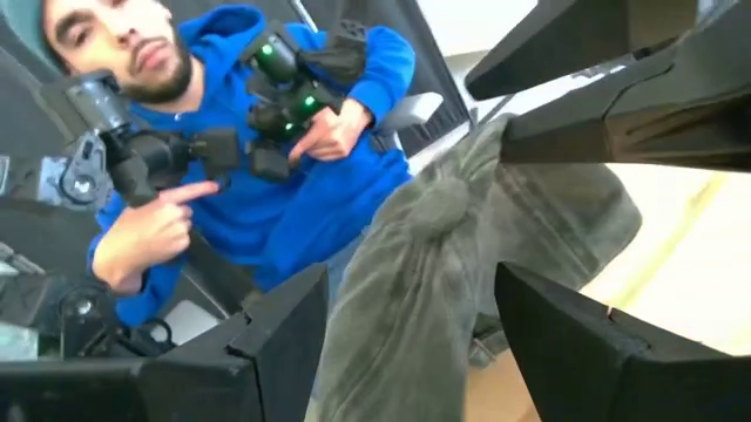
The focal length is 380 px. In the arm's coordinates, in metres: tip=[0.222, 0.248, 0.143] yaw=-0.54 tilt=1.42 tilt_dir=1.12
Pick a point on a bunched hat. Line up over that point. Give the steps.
Bunched hat: at (424, 258)
Going straight down, the gripper lands at: (417, 276)
Error right in the picture: about 0.005 m
Error up in the picture: about 0.002 m
Picture right, in the arm's axes = (cos(yaw), sin(yaw)) = (cos(-0.54), sin(-0.54)) = (0.858, -0.514)
Picture up, in the arm's axes = (-sin(yaw), cos(yaw)) = (0.514, 0.858)
Move = error right * picture right + error up * picture up = 0.005 * (0.858, -0.514) + 0.002 * (0.514, 0.858) = (0.005, -0.001) m
Goal = tip + move = (0.222, 0.248) + (0.005, -0.001) = (0.227, 0.247) m
Distance to move = sqrt(0.005^2 + (-0.001)^2) = 0.005 m
Lined up before moving (within 0.02 m)? 0.005 < 0.02, so yes
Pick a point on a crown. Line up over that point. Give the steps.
Crown: at (410, 292)
Going straight down, the gripper lands at: (417, 276)
Error right in the picture: about -0.003 m
Error up in the picture: about -0.005 m
Picture right, in the arm's axes = (cos(yaw), sin(yaw)) = (cos(-0.54), sin(-0.54)) = (0.858, -0.514)
Picture up, in the arm's axes = (-sin(yaw), cos(yaw)) = (0.514, 0.858)
Move = error right * picture right + error up * picture up = -0.003 * (0.858, -0.514) + (-0.005) * (0.514, 0.858) = (-0.005, -0.003) m
Goal = tip + move = (0.222, 0.248) + (-0.005, -0.003) = (0.217, 0.245) m
Distance to move = sqrt((-0.005)^2 + (-0.003)^2) = 0.006 m
Lined up before moving (within 0.02 m)? 0.006 < 0.02, so yes
